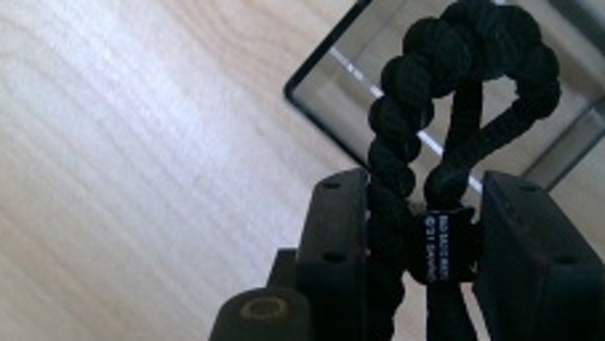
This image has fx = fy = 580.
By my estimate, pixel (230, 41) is 170 millimetres from the camera.
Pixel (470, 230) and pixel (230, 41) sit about 100 millimetres from each other.
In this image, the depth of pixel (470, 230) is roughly 97 millimetres.
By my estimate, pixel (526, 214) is 85 millimetres from the camera.
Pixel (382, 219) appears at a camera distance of 94 millimetres.
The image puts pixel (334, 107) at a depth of 167 millimetres.
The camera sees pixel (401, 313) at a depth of 172 millimetres.
